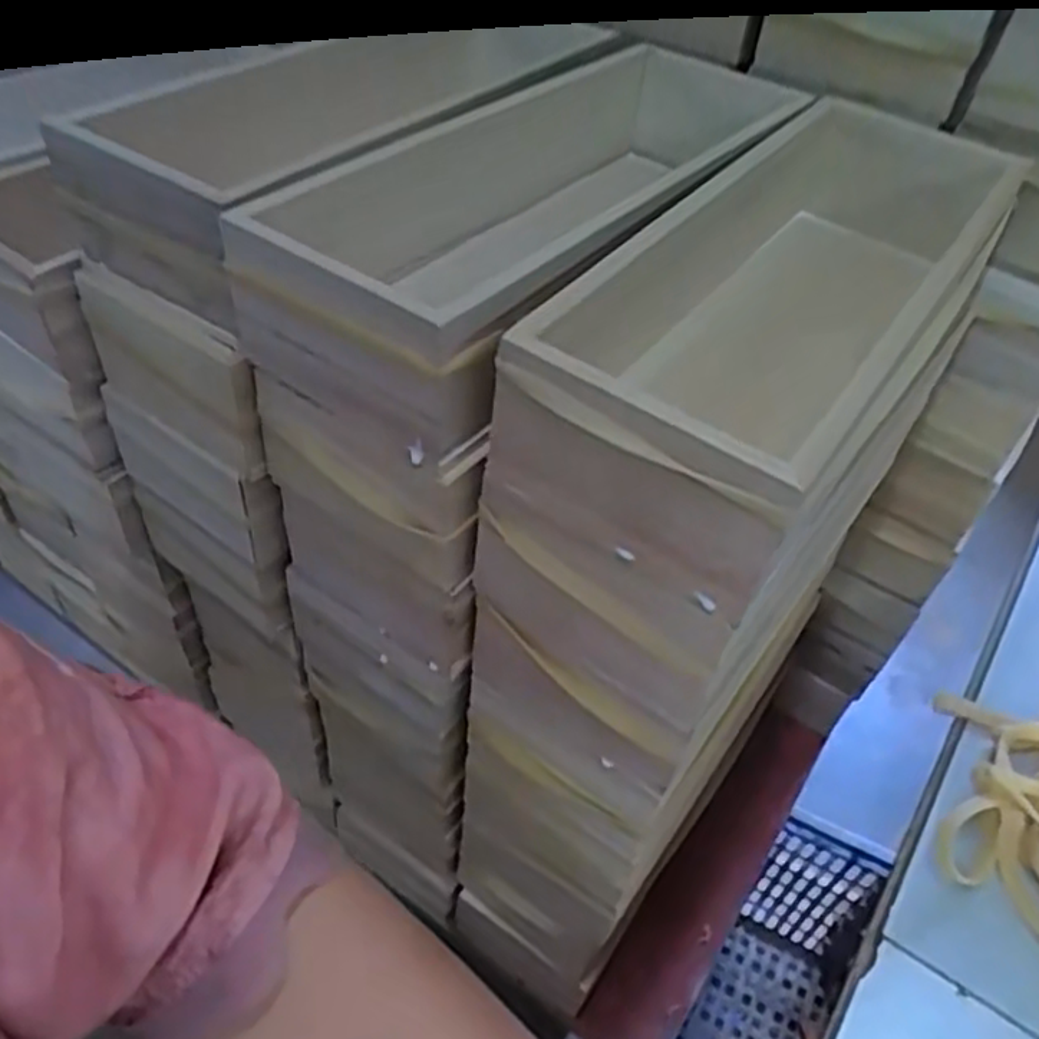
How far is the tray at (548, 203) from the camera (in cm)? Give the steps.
Edge pixels: (293, 301), (800, 94)
True size ≈ 24.5 cm
Apparent size = √((800 - 293)² + (301 - 94)²) = 548 px
Focal length ≈ 860 px
Distance = focal length × true size / apparent size = 860 × 24.5 / 548 = 38.4 cm
